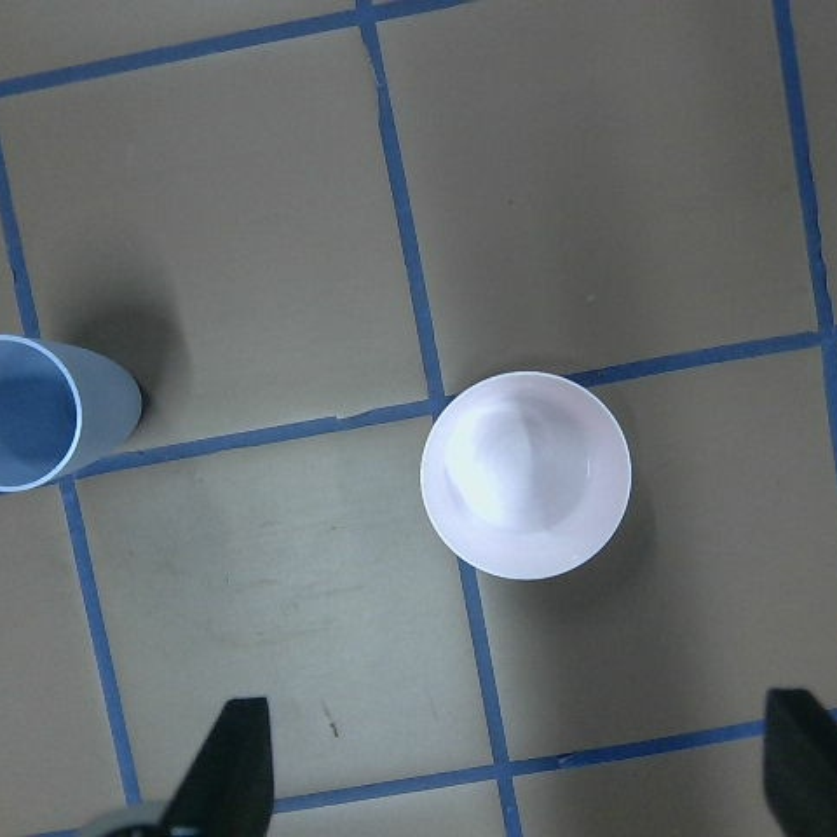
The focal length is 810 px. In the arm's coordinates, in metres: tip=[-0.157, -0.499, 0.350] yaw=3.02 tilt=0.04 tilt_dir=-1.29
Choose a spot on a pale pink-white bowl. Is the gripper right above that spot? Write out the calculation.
Pale pink-white bowl: at (527, 471)
Going straight down, the gripper lands at: (482, 470)
Gap right in the picture ≈ 0.028 m
Gap up in the picture ≈ -0.001 m
Picture right, in the arm's axes = (cos(yaw), sin(yaw)) = (cos(3.02), sin(3.02)) = (-0.993, 0.121)
Picture up, in the arm's axes = (-sin(yaw), cos(yaw)) = (-0.121, -0.993)
Move = gap right · picture right + gap up · picture up = 0.028 · (-0.993, 0.121) + (-0.001) · (-0.121, -0.993) = (-0.028, 0.004) m
New position = tip + move = (-0.157, -0.499) + (-0.028, 0.004) = (-0.185, -0.495) m
Distance to move = √((-0.028)² + 0.004²) = 0.028 m
Lined up (within 0.02 m)? 0.028 ≥ 0.02, so no
